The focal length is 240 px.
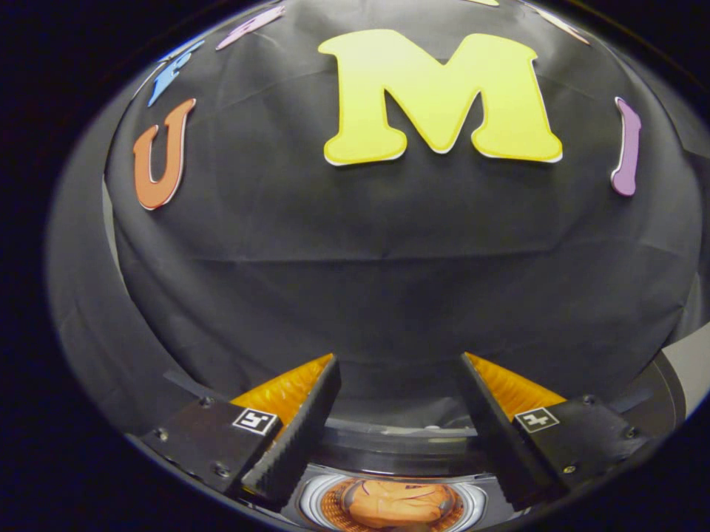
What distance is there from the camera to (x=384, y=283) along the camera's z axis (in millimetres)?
393

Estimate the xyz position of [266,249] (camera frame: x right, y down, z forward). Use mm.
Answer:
(-161, -35, 418)

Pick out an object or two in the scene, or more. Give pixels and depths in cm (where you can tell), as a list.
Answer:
- small square black-and-white marker (255, 422): 6.7 cm
- curved panel (697, 362)
- washing machine (393, 458)
- clothes (386, 502)

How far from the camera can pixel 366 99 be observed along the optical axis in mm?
277

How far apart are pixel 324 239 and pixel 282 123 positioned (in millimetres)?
241

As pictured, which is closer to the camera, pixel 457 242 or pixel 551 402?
pixel 551 402

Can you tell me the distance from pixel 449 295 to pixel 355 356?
0.754 ft

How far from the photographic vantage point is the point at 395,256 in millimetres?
372

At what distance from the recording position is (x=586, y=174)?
235mm

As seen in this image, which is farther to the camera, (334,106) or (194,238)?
(194,238)

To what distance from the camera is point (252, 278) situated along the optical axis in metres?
0.448

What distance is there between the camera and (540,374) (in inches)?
14.06

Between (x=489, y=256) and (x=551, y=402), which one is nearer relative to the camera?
(x=551, y=402)

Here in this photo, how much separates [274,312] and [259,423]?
415mm

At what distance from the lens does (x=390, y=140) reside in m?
0.299

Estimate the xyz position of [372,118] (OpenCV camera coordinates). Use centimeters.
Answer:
(1.3, -24.4, 29.0)

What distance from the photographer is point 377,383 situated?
1.439 ft
